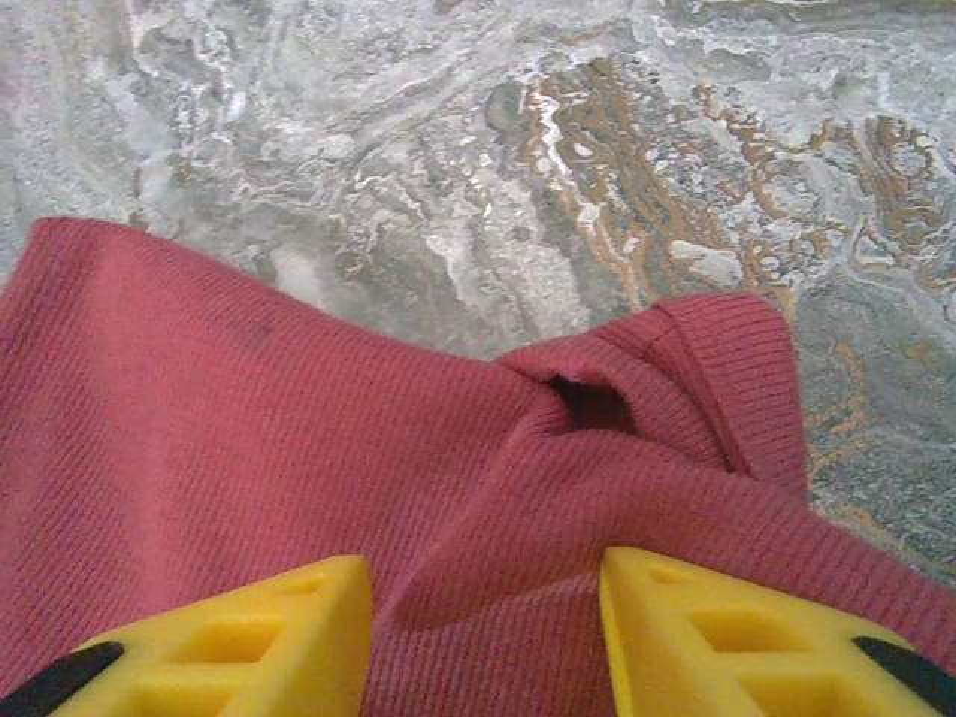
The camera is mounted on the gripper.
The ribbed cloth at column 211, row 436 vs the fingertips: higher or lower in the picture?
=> Higher.
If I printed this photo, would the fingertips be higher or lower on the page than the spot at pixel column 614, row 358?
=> Lower.
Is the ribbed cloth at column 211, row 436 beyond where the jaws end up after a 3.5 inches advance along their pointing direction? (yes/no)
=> No.
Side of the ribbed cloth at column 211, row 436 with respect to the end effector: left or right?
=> left
